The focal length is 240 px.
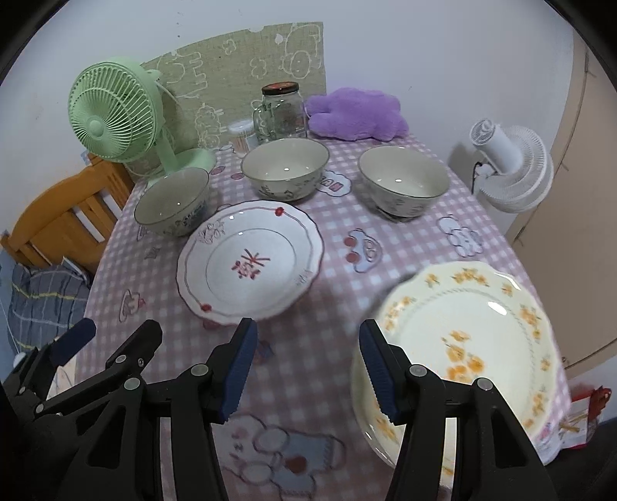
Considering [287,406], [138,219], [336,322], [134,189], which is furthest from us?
[134,189]

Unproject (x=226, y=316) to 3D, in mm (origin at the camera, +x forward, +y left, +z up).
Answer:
(224, 79, -52)

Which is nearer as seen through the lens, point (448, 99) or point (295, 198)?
point (295, 198)

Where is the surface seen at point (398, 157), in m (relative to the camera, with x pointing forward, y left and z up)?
(0.313, -0.138, 0.161)

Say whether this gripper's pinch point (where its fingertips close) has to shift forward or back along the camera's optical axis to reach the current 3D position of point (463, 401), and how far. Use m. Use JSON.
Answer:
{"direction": "back", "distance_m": 0.070}

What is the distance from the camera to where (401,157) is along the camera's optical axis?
31.2 cm

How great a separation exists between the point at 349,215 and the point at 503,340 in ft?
0.858

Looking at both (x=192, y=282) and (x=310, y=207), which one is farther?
(x=310, y=207)

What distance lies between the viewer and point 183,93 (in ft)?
1.242

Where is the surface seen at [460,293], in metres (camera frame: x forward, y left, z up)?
(0.208, -0.160, -0.030)

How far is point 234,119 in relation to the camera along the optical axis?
1.543 ft

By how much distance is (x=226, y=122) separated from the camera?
1.547 feet

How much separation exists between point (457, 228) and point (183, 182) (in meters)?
0.435

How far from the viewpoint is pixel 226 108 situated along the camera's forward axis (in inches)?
17.39

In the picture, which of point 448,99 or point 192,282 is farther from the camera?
point 448,99

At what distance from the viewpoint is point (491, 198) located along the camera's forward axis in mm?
516

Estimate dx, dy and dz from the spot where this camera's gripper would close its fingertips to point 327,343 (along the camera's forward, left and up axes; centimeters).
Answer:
(10.1, -2.0, -4.3)

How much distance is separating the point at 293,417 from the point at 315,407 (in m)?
0.023

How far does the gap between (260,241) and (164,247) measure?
0.166m

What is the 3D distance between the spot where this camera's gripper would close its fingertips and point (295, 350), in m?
0.112

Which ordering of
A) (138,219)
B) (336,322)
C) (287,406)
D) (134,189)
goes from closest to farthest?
(287,406) → (336,322) → (138,219) → (134,189)

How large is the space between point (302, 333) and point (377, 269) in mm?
116

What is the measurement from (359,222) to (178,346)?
284 mm

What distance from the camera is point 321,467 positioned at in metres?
0.158

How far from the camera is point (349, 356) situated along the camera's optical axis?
0.221 metres

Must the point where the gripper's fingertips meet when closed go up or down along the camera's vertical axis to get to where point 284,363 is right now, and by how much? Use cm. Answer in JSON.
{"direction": "down", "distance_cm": 6.3}

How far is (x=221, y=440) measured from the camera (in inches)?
6.92
